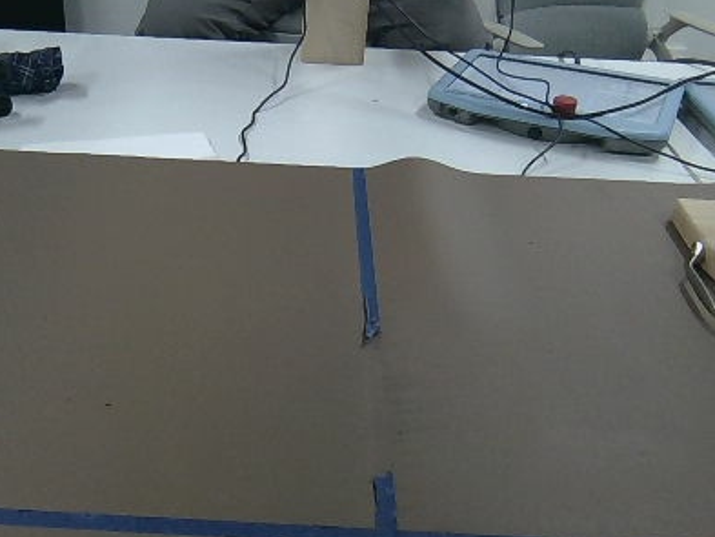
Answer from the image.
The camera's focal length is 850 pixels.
Estimate, in the real 3D scene, the distance from pixel <84, 508> to pixel <282, 317>. Answer in inches. Roughly is fine. Answer in a sentence. The direct distance between pixel <84, 508> and pixel <282, 317> works out to 7 inches.
What's the camera depth reading for pixel <184, 39>, in inches? Roughly is fine. Answer in a sentence. In this image, the depth of pixel <184, 39> is roughly 53 inches.
So how far away from us is pixel <592, 397> in this picture, in inches? Roughly is fine. Answer in a sentence. Measured from the camera, pixel <592, 397> is 19 inches away.
does the camera sit more than 130 inches from pixel <501, 19>
True or false? false
How far does the camera sit from pixel <282, 317>, in inches? Roughly is fine. Answer in a sentence. The z-distance from the camera to pixel <282, 317> is 20 inches.
How far is pixel <706, 193> beyond pixel <84, 508> as seen from the camera, in inches? Roughly is fine. Answer in a sentence. The front-to-back separation from pixel <84, 508> back to pixel <706, 193> is 13 inches.
Can you tell how far pixel <221, 184> is from the camera, in inches? Roughly is fine. Answer in a sentence. Pixel <221, 184> lies at roughly 26 inches from the camera.
Distance from pixel <184, 39> to pixel <221, 184>, in inches? Roughly is fine. Answer in a sentence. Between pixel <221, 184> and pixel <184, 39>, the distance is 30 inches.
